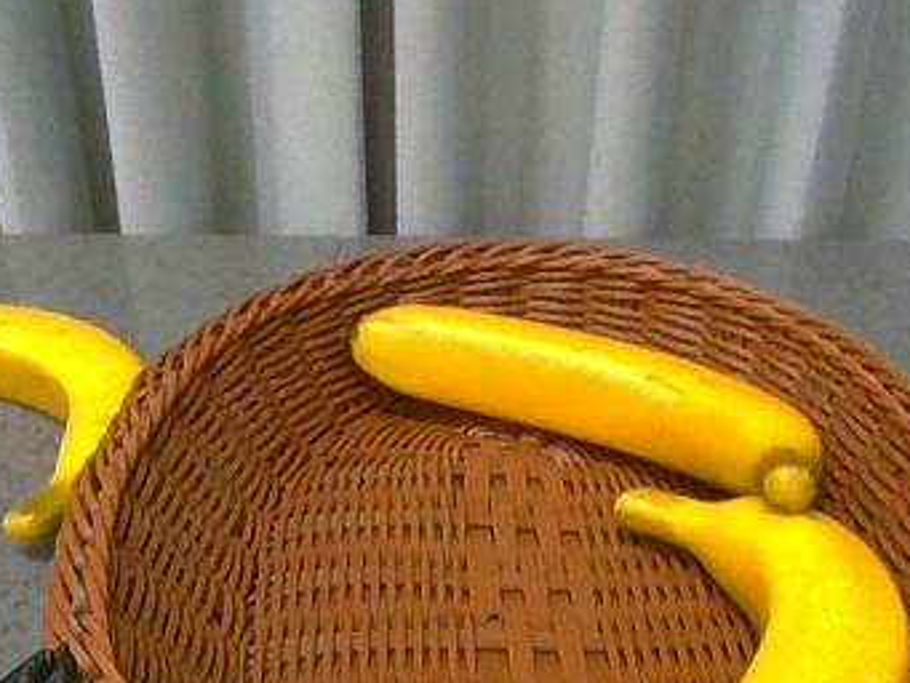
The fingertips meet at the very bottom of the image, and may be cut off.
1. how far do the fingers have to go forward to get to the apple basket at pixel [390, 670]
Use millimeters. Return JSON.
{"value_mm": 157}
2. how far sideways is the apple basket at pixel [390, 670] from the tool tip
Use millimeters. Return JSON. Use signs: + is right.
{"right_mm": -10}
